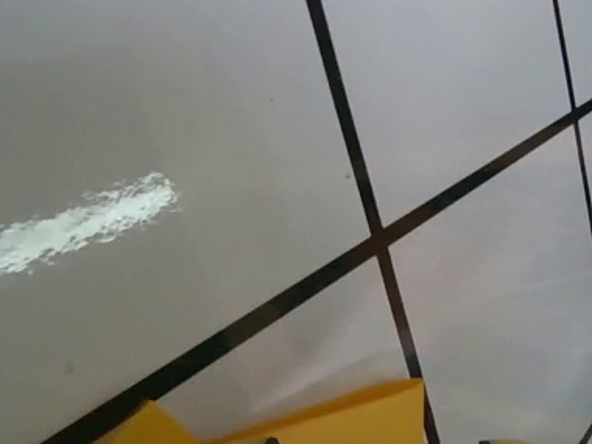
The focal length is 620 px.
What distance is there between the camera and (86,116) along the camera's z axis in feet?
0.279

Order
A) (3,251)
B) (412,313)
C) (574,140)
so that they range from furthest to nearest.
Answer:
(574,140)
(412,313)
(3,251)

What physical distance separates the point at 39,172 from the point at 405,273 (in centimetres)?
7.5

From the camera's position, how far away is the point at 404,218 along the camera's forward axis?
0.421 ft

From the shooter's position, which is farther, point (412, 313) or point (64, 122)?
point (412, 313)

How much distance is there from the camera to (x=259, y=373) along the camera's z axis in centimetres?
10.3

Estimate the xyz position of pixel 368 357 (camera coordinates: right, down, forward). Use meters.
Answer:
(0.014, 0.027, 0.121)

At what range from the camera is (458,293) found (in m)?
0.141

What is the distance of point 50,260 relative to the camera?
0.268 ft

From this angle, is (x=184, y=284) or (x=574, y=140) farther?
(x=574, y=140)

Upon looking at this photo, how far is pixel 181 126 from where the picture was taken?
3.71 inches

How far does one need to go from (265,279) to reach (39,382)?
3.7 centimetres

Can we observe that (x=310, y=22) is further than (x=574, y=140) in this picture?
No

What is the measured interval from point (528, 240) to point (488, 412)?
1.89 inches

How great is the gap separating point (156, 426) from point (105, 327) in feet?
0.054

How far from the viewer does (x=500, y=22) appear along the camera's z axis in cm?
15.5

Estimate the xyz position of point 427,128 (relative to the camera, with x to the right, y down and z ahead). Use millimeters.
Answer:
(29, -21, 134)

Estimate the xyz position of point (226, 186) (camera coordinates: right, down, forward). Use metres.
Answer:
(-0.011, -0.006, 0.099)

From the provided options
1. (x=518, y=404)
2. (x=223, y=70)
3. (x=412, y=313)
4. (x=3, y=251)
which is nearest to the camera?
(x=3, y=251)

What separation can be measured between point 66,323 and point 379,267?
0.061 metres

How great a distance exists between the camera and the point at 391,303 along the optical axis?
0.125 meters

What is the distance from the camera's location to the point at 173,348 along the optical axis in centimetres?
9.3

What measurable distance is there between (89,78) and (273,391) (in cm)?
5.6
